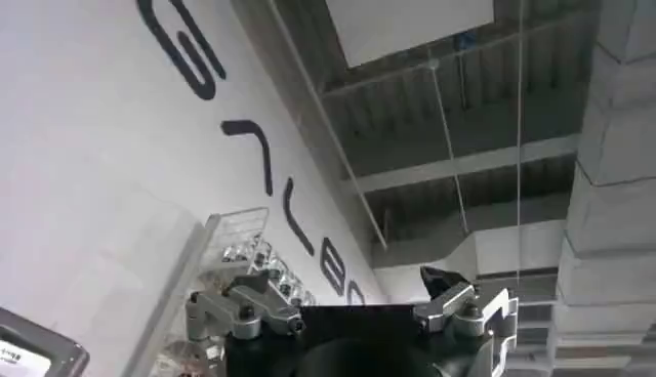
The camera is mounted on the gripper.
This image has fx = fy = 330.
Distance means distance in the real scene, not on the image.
[INFO] the spot at pixel (151, 337)–the spot at pixel (53, 321) distance: 270 millimetres
[INFO] the spot at pixel (53, 321) distance from lens: 752 millimetres
[INFO] the spot at pixel (151, 337) z-depth: 956 millimetres
